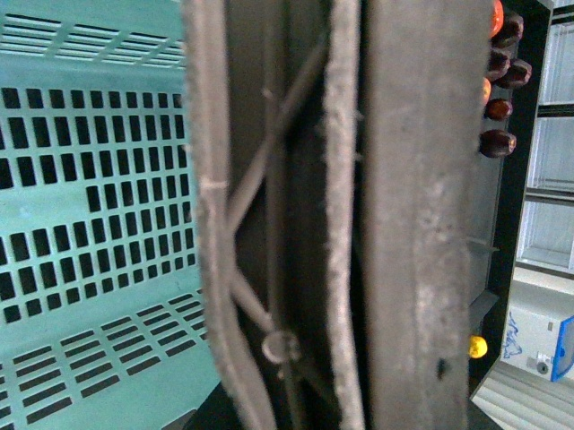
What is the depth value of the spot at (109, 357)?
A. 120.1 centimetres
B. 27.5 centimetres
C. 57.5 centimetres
B

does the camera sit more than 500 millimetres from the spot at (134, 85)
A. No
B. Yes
A

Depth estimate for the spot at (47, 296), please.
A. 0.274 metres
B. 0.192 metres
A

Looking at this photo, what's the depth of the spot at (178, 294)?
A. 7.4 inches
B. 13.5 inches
B

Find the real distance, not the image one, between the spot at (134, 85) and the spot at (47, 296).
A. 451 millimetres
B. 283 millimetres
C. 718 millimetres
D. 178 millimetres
D

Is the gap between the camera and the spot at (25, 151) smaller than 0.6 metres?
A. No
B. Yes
B

